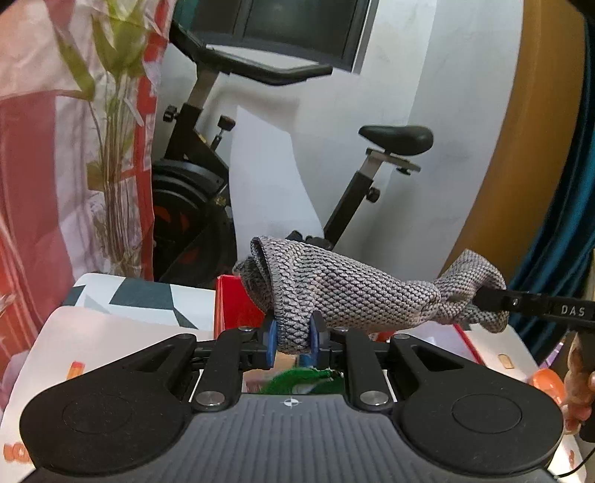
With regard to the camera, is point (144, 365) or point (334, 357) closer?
point (144, 365)

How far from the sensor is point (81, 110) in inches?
10.85

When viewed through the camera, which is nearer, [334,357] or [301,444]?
[301,444]

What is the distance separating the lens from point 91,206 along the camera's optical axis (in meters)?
0.390

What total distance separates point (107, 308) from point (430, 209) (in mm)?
923

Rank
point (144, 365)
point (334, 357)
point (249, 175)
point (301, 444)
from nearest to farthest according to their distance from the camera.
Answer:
1. point (301, 444)
2. point (144, 365)
3. point (334, 357)
4. point (249, 175)

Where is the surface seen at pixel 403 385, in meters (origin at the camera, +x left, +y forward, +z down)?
(-0.034, 0.072, 0.041)

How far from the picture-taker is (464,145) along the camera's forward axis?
2.229ft

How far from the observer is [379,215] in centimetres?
117.2

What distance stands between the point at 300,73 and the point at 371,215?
29.69 inches

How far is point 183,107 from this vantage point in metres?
0.672

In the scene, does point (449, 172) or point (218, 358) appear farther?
point (449, 172)

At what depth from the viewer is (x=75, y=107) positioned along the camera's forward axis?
10.21 inches

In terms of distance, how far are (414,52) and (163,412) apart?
4.179 feet

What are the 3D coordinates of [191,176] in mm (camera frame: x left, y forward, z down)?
(295, 756, -213)

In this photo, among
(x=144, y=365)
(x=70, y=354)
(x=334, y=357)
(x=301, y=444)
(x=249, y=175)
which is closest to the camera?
(x=301, y=444)

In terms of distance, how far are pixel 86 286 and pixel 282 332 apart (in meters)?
0.420

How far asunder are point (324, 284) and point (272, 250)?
0.106 ft

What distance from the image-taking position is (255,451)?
0.044 meters

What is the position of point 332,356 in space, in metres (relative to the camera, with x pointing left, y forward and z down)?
(-0.014, 0.095, 0.039)

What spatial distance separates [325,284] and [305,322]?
24 millimetres

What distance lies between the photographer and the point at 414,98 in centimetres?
94.1

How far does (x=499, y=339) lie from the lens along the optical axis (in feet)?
1.549
